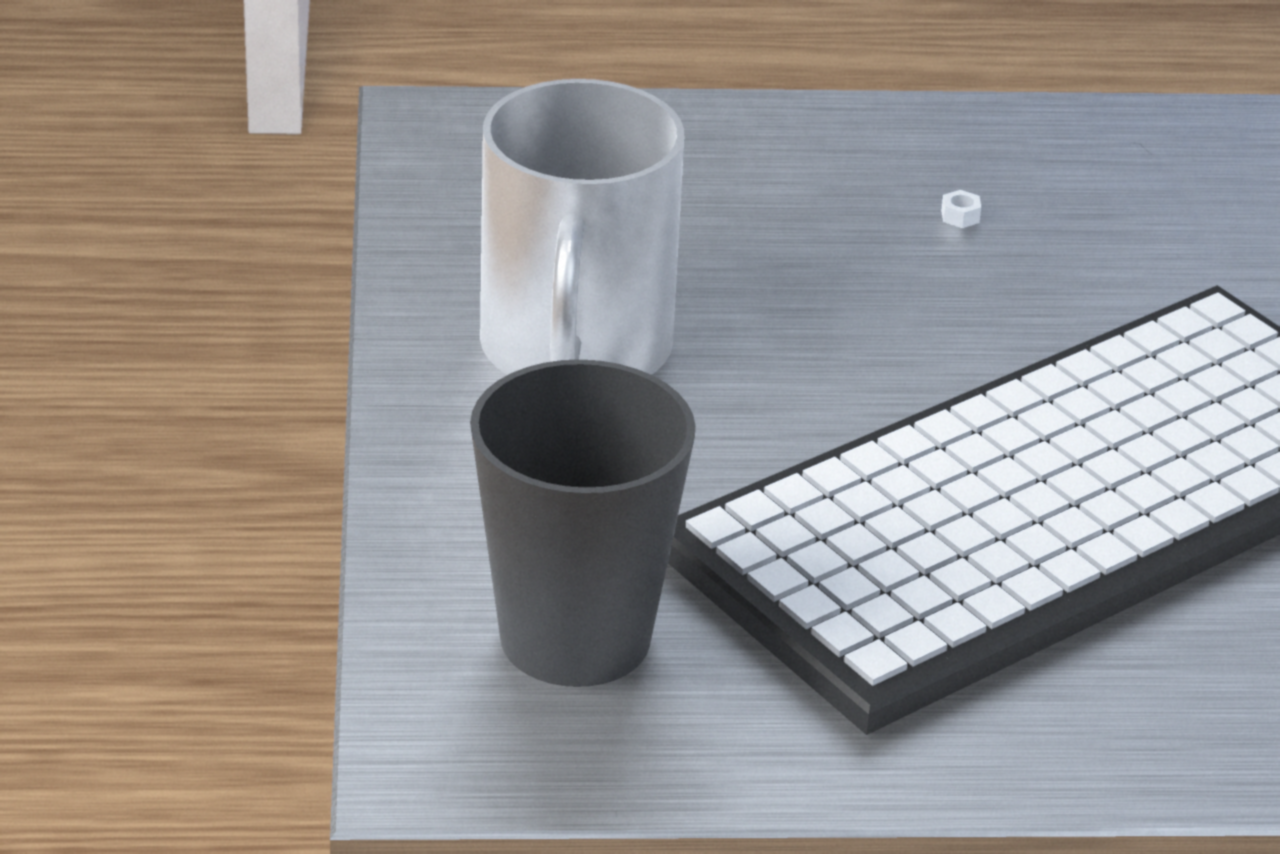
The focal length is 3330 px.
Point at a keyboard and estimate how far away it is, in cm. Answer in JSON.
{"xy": [1005, 512], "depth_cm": 127.4}
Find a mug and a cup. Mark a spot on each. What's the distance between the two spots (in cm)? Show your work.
Mug: pixel (580, 235), depth ≈ 129.3 cm
Cup: pixel (579, 540), depth ≈ 115.6 cm
Gap across the image ≈ 11.4 cm
Depth gap = 129.3 − 115.6 = 13.7 cm
Straight-line distance = √(gap across the image² + depth gap²) = √(11.4² + 13.7²) = 17.8 cm
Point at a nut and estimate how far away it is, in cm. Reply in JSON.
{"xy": [961, 209], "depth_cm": 146.4}
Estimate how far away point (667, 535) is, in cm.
118.0
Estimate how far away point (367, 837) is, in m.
1.142
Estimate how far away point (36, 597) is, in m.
2.242
